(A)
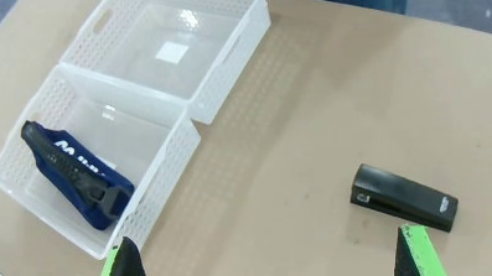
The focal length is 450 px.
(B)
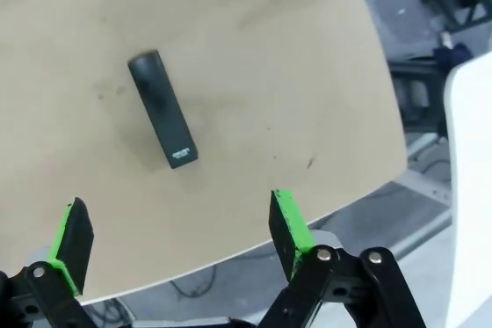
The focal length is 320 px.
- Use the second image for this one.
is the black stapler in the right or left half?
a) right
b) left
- b) left
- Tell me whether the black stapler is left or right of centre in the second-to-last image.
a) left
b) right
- b) right
